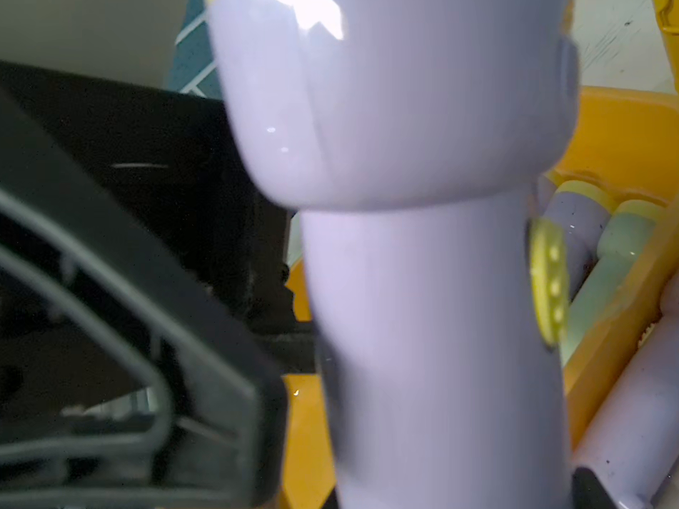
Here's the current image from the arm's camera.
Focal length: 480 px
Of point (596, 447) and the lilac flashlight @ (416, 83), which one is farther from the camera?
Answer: point (596, 447)
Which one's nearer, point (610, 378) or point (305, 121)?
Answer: point (305, 121)
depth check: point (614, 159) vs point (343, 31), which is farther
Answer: point (614, 159)
